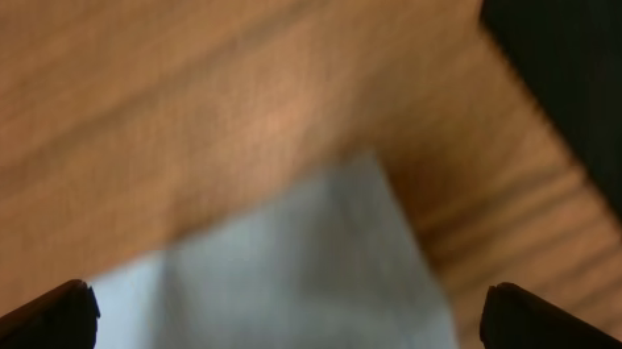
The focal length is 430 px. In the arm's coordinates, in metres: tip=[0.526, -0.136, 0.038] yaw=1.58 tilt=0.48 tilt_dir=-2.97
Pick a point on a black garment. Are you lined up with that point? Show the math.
Black garment: at (598, 5)
Going straight down, the gripper lands at: (299, 263)
Error right in the picture ≈ 0.090 m
Error up in the picture ≈ 0.080 m
Picture right, in the arm's axes = (cos(yaw), sin(yaw)) = (cos(1.58), sin(1.58)) = (-0.009, 1.000)
Picture up, in the arm's axes = (-sin(yaw), cos(yaw)) = (-1.000, -0.009)
Move = error right × picture right + error up × picture up = 0.090 × (-0.009, 1.000) + 0.080 × (-1.000, -0.009) = (-0.081, 0.089) m
Goal = tip + move = (0.526, -0.136) + (-0.081, 0.089) = (0.445, -0.047) m
Distance to move = √((-0.081)² + 0.089²) = 0.120 m
Lined up (within 0.02 m)? 0.120 ≥ 0.02, so no
